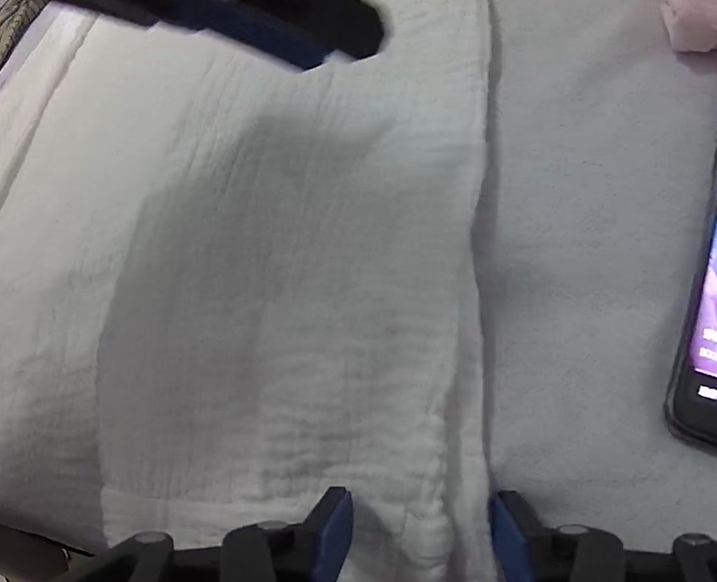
Where in the image do you see the bed, and how far from the camera (in meters)? Answer N/A if you can't see it. (581, 182), 0.191 m
What distance separates the spot at pixel (405, 430) from the camera? In meters, please. 0.166 m
Depth reading at the spot at pixel (468, 216)? In meters, please. 0.196 m
What is the direct line distance between the white garment at (255, 285) and the spot at pixel (316, 394)? In meters, please. Answer N/A if you can't see it. 0.056 m
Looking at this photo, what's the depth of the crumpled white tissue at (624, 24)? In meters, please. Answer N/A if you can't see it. N/A
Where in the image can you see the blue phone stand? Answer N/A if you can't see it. N/A
